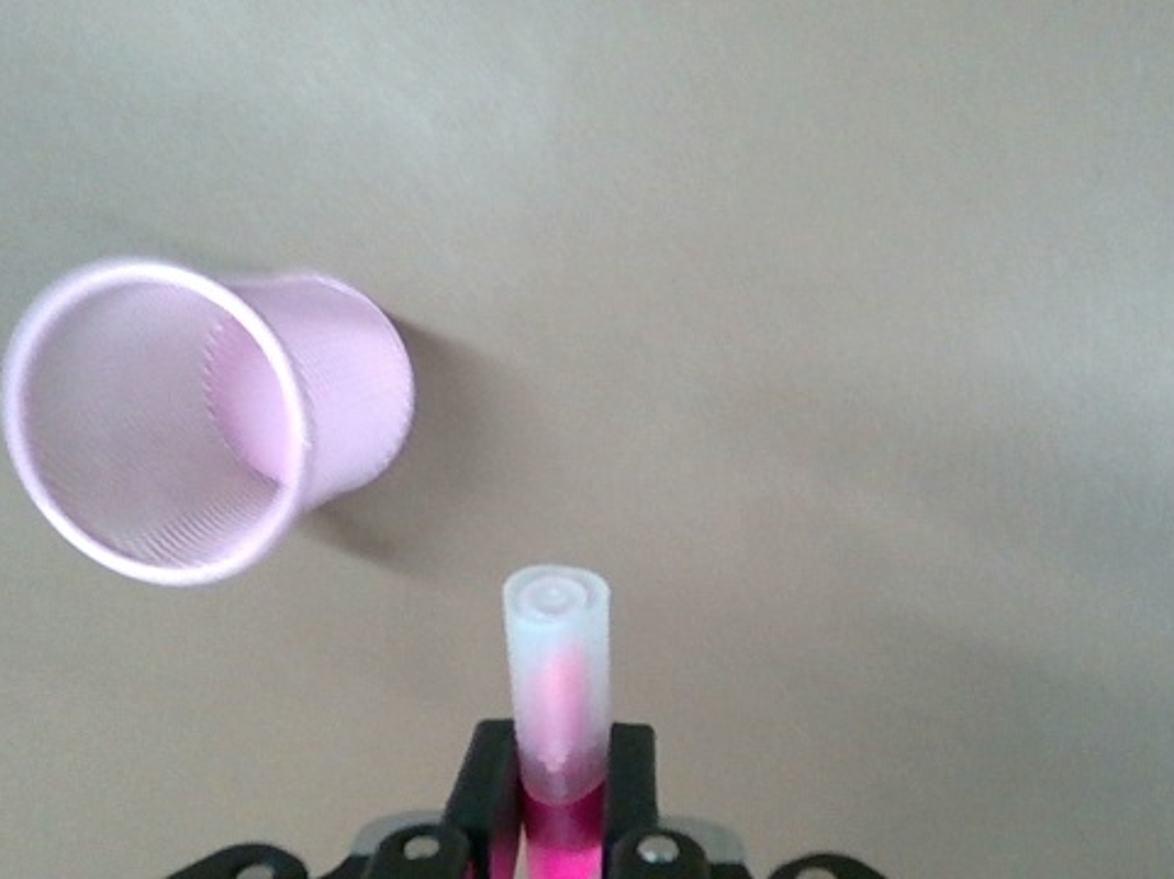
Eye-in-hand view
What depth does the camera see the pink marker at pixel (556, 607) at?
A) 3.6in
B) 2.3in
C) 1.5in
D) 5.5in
D
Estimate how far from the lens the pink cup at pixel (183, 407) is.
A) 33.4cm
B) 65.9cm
A
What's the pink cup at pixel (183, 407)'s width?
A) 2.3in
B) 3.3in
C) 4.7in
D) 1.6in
B
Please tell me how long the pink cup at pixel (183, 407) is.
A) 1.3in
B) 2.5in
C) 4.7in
C
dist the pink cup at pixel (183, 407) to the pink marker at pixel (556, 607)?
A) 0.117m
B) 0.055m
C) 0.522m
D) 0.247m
D
